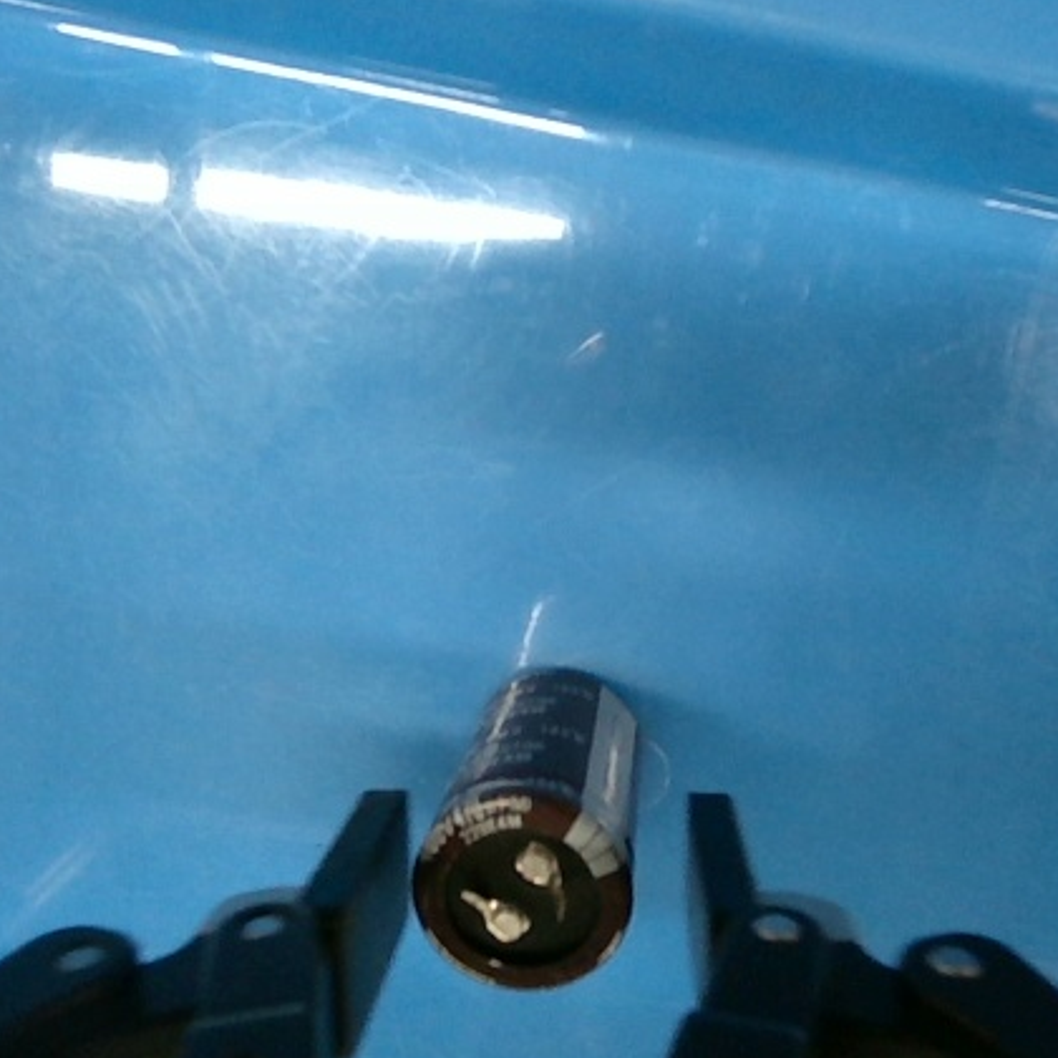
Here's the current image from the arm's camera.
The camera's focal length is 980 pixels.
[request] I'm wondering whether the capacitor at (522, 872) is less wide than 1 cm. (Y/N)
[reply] N.
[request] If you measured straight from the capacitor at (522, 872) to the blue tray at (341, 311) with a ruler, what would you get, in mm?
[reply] Roughly 93 mm.
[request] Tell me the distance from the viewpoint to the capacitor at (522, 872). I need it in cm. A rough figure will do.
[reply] Looks like 13 cm.
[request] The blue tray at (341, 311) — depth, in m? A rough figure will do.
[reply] It's about 0.16 m away.
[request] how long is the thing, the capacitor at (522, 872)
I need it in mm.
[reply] About 51 mm, I think.
